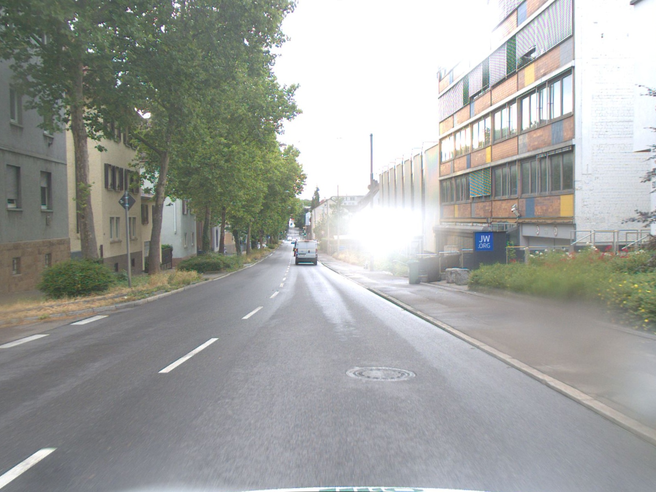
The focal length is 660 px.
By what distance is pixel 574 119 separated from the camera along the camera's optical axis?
29111mm

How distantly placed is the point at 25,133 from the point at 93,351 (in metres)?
19.8

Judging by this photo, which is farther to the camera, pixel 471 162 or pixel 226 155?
pixel 471 162

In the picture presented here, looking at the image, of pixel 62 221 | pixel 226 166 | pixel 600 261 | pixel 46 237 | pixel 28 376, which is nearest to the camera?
pixel 28 376

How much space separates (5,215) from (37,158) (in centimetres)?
386

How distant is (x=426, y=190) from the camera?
62.3 meters

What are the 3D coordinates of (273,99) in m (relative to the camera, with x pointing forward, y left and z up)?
(39.84, 3.27, 8.40)

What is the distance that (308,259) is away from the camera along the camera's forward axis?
2422 inches

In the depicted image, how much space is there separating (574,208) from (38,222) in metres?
23.1

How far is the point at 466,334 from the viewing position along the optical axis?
11047 millimetres

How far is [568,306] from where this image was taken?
14.0m

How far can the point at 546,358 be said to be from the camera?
8.44 meters

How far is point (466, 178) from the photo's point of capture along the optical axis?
158ft

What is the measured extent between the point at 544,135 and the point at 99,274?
23.2 m

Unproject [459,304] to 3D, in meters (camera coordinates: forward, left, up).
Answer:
(16.24, -3.24, -1.37)

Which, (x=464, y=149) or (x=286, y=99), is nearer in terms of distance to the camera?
(x=286, y=99)

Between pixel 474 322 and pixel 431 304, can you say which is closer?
pixel 474 322

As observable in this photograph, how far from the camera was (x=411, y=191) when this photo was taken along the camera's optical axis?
70.6m

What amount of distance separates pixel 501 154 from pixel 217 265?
59.6 feet

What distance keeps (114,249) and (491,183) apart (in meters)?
23.4

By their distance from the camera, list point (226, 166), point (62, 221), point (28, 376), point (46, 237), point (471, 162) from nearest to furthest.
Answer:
point (28, 376), point (46, 237), point (62, 221), point (226, 166), point (471, 162)

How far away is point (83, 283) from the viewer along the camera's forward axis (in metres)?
17.5

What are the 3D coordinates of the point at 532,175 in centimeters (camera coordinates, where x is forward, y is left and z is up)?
(3643, -1132, 371)
